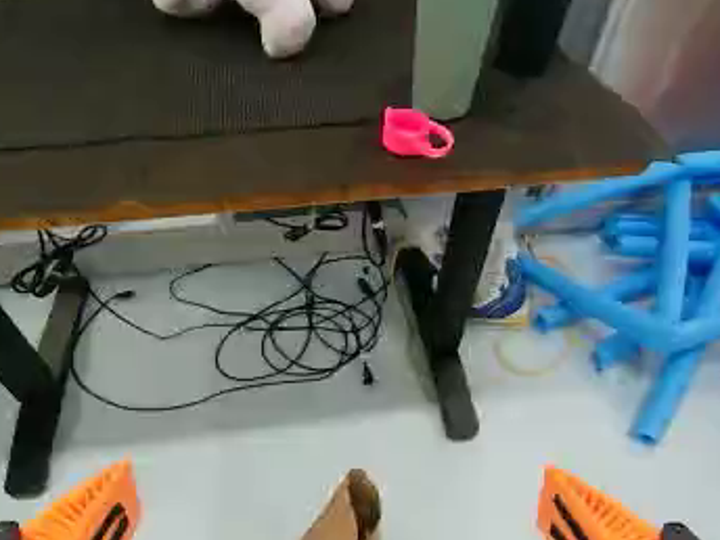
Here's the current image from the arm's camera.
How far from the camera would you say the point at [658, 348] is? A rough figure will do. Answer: 108cm
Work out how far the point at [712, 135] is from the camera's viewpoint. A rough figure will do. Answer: 142cm
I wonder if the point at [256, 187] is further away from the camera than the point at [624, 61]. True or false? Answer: false
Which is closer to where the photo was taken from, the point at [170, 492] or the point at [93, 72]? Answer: the point at [93, 72]
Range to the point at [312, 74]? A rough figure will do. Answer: 73cm
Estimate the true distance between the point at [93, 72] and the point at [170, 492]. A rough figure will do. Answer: 73cm
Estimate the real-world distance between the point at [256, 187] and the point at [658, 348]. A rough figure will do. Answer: 95cm
